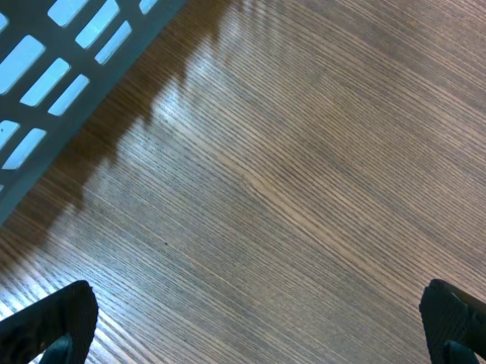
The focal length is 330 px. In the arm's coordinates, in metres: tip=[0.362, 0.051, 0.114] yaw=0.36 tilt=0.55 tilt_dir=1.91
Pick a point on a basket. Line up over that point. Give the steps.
Basket: pixel (35, 56)
Spot straight below the gripper: (257, 250)
Error right in the image ≈ -0.092 m
Error up in the image ≈ 0.089 m
Image right, in the arm's axes = (cos(yaw), sin(yaw)) = (cos(0.36), sin(0.36)) = (0.936, 0.352)
Image up, in the arm's axes = (-sin(yaw), cos(yaw)) = (-0.352, 0.936)
Move = error right × image right + error up × image up = -0.092 × (0.936, 0.352) + 0.089 × (-0.352, 0.936) = (-0.117, 0.051) m
Target = tip + move = (0.362, 0.051) + (-0.117, 0.051) = (0.245, 0.102) m
Length of the move = √((-0.117)² + 0.051²) = 0.128 m
Lined up before moving (within 0.02 m)? 0.128 ≥ 0.02, so no
